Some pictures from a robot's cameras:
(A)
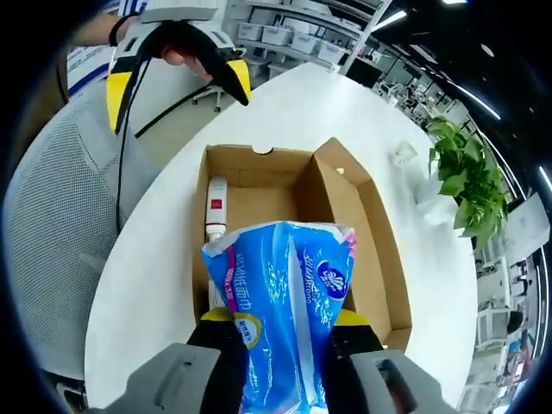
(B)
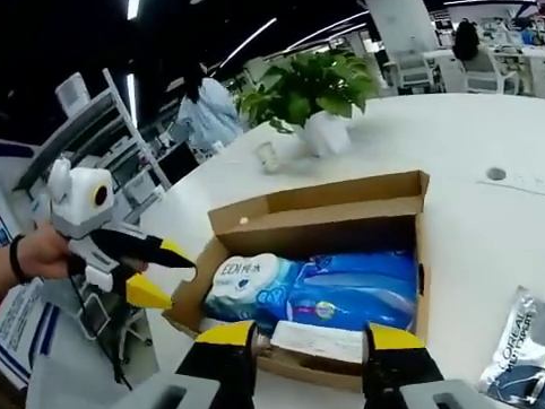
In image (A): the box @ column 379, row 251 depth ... 30 cm
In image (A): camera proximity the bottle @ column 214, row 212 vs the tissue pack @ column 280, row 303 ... The tissue pack
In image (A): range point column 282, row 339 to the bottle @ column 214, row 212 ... 20 cm
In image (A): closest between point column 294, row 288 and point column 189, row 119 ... Point column 294, row 288
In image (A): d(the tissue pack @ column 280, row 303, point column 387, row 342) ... 24 cm
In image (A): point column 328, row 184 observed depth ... 24 cm
